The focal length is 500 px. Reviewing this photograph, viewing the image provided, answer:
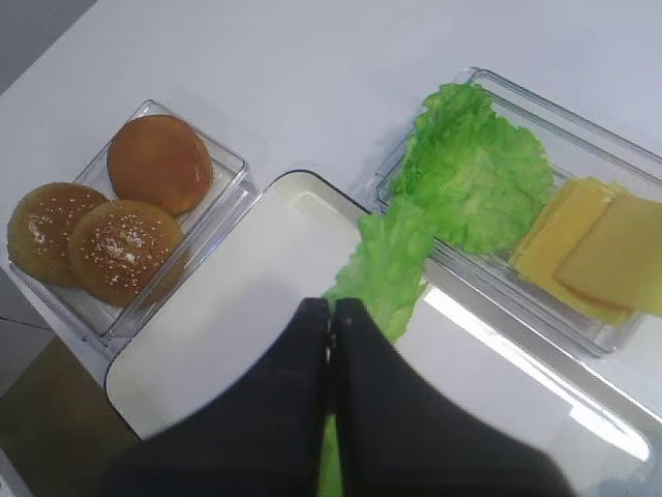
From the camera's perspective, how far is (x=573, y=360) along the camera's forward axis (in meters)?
0.346

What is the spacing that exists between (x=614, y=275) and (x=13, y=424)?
5.246 ft

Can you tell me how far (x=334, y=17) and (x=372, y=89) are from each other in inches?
4.09

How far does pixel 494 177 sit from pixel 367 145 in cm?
12.7

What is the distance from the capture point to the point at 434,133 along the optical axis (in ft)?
1.167

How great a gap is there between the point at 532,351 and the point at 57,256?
1.264 ft

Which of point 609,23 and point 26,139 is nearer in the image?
point 609,23

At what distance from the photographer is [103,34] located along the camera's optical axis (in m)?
0.598

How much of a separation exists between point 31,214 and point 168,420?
0.667ft

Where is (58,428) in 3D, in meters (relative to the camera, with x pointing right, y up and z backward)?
(-0.742, -0.526, -1.373)

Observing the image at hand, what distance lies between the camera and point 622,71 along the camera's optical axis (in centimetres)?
44.0

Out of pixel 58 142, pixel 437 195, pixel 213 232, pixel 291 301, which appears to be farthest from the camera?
pixel 58 142

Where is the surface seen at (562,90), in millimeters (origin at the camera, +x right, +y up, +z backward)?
(200, 125, -447)

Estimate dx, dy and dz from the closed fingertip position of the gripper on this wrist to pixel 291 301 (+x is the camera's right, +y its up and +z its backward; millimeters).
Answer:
(-36, -33, -304)

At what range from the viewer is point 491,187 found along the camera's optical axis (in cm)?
39.2

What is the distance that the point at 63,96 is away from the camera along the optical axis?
57.7cm

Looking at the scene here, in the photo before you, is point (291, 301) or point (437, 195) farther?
point (291, 301)

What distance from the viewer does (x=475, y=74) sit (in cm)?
38.2

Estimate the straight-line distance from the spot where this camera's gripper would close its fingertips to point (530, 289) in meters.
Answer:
0.274

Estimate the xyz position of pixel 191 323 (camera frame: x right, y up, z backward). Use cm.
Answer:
(-12.1, -7.7, -43.2)

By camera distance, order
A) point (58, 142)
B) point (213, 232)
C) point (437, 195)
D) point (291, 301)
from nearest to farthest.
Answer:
point (437, 195) → point (291, 301) → point (213, 232) → point (58, 142)

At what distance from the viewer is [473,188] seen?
39.3 centimetres

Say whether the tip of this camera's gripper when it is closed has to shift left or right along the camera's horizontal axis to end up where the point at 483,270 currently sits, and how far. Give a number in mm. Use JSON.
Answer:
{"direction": "right", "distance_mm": 110}

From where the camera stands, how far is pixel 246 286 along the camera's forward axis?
1.432ft

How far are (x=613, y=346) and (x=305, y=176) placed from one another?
267 mm

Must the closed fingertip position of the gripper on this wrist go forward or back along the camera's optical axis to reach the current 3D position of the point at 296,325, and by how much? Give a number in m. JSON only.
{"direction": "back", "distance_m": 0.021}

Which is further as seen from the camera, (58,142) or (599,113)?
(58,142)
